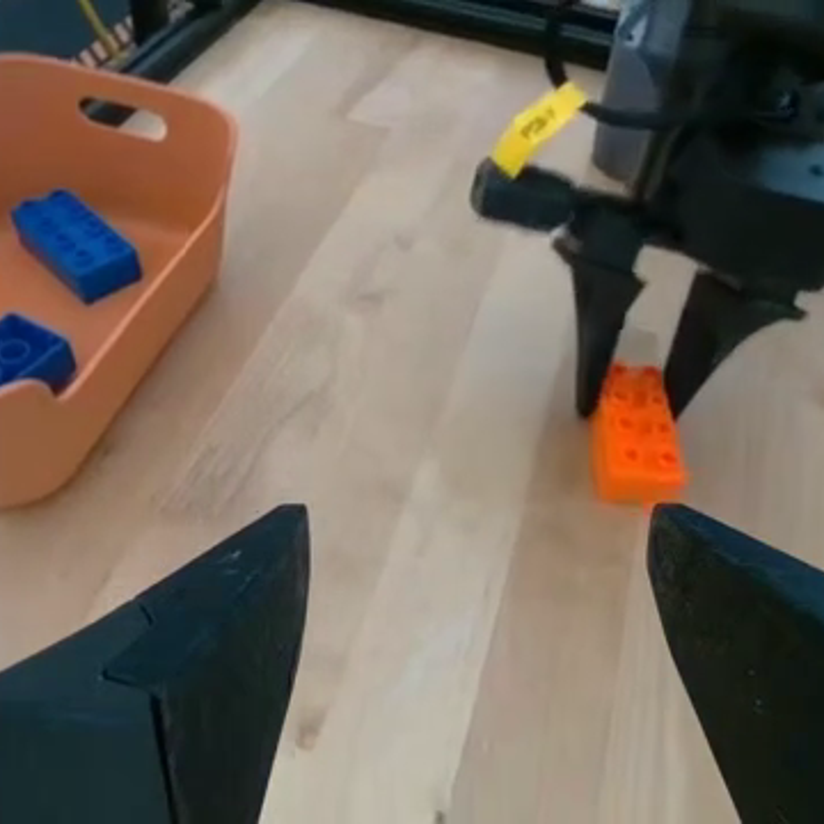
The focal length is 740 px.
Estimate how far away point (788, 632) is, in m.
0.073
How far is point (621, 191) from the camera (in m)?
0.467
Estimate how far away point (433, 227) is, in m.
0.426
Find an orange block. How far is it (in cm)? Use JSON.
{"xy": [637, 447], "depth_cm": 31.3}
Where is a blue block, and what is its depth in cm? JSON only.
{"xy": [92, 259], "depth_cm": 35.0}
